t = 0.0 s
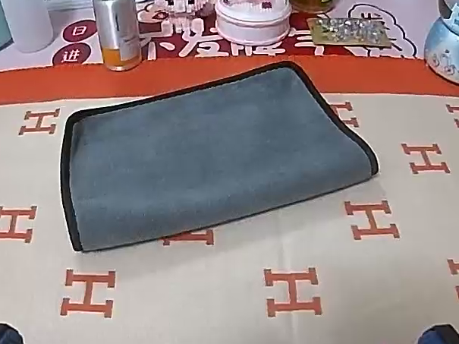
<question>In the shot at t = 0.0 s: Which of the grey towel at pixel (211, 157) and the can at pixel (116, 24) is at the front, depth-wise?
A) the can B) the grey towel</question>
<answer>B)</answer>
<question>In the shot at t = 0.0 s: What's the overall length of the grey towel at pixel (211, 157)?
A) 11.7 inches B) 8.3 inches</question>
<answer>A)</answer>
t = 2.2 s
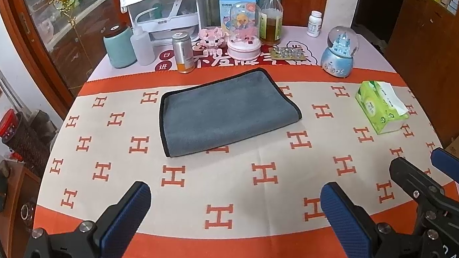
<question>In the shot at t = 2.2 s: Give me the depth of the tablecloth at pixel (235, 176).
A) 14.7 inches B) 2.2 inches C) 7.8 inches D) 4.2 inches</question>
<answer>A)</answer>
